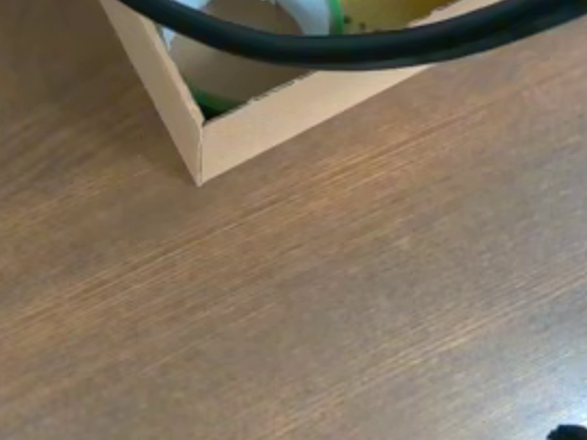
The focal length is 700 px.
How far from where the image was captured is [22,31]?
0.358m

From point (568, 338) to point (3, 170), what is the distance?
30.1 centimetres

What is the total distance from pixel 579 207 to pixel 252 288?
176mm

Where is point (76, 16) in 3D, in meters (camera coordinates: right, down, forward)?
(-0.117, -0.110, 0.363)

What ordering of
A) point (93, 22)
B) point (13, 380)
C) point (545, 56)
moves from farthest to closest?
point (545, 56)
point (93, 22)
point (13, 380)

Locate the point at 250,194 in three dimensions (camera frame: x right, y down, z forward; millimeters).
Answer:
(-23, -13, 361)

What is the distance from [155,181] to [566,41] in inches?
9.23

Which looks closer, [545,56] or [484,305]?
[484,305]

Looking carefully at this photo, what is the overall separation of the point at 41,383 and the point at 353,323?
0.519ft

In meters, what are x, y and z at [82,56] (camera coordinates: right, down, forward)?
(-0.112, -0.087, 0.360)

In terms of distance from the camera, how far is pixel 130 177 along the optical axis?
35.3 centimetres

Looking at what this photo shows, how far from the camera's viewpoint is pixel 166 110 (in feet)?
1.083

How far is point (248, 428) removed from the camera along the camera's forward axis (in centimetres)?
34.3

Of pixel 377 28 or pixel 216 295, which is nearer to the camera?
pixel 216 295

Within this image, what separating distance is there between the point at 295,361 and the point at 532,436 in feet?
0.403

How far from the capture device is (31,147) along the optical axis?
0.349 meters

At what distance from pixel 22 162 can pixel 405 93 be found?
0.204 metres

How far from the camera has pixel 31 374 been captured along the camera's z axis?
332 millimetres

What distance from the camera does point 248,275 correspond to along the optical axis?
0.354 meters

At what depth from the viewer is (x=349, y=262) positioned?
0.362m

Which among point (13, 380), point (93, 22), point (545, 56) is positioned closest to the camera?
point (13, 380)

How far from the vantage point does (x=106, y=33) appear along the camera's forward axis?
363 mm

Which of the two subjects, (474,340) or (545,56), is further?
(545,56)
